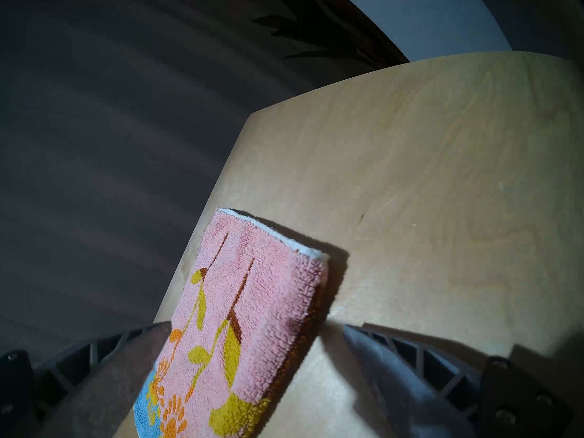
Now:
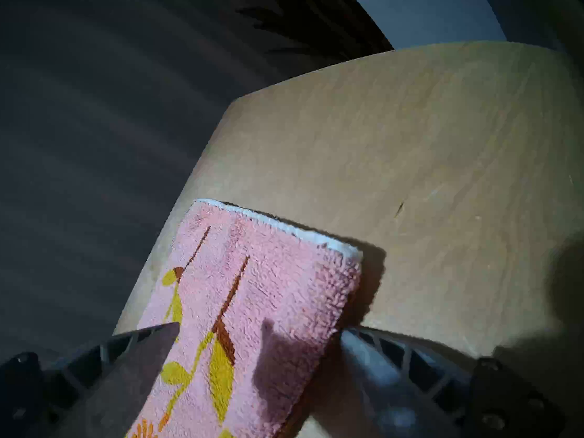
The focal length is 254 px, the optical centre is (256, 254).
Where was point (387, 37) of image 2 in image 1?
[393, 40]
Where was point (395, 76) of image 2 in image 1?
[372, 97]
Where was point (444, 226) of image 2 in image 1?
[390, 232]
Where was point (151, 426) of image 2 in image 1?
[179, 399]
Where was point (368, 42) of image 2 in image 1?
[380, 41]
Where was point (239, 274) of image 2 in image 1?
[247, 272]
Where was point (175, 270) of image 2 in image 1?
[201, 271]
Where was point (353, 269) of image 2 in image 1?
[318, 267]
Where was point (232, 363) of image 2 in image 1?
[239, 343]
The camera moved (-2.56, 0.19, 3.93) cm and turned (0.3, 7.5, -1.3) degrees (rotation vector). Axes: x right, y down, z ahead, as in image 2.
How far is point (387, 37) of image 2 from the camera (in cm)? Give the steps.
In image 1: (393, 40)
Lens distortion: too large to triangulate
Depth by eye ≈ 35.0 cm
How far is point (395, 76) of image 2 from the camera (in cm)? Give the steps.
In image 1: (372, 97)
Lens distortion: too large to triangulate
Depth by eye ≈ 14.7 cm
